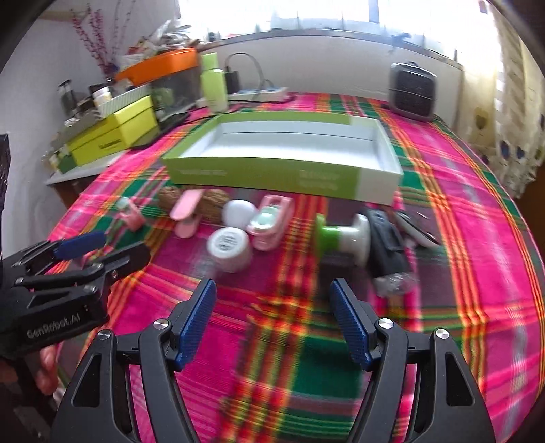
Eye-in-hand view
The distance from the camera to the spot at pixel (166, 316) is 122 mm.
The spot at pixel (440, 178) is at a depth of 195 mm.
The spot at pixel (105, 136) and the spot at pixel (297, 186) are 498 mm apart.
